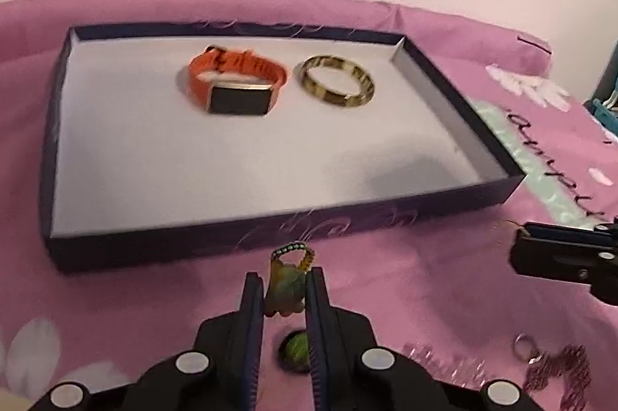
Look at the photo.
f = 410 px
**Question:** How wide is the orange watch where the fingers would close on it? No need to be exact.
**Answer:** 6 cm.

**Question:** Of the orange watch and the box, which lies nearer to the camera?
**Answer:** The box.

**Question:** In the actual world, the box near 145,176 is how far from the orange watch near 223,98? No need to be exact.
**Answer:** 7 cm.

